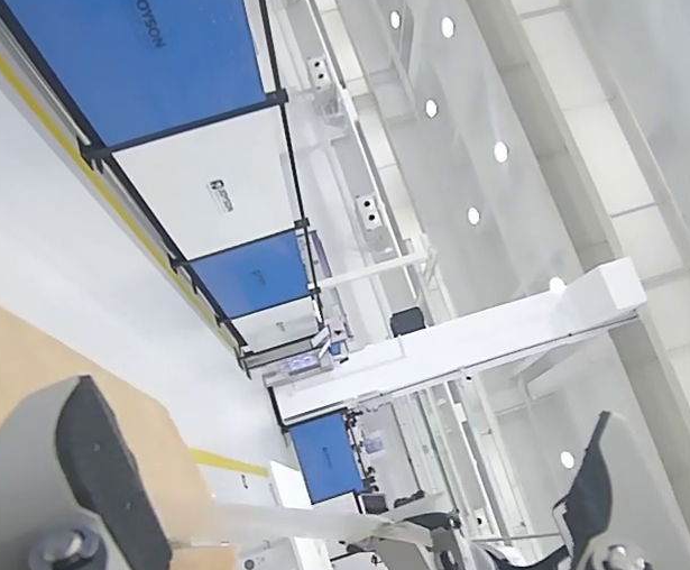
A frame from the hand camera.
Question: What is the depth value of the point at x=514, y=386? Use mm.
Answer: 7208 mm.

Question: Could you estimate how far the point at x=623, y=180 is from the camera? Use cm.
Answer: 537.1 cm.

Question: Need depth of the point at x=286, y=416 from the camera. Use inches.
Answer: 242.5 in.

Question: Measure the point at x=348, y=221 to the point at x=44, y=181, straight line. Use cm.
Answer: 534.7 cm.

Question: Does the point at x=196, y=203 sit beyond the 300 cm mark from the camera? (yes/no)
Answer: Yes.

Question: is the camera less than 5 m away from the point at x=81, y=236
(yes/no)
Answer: Yes.

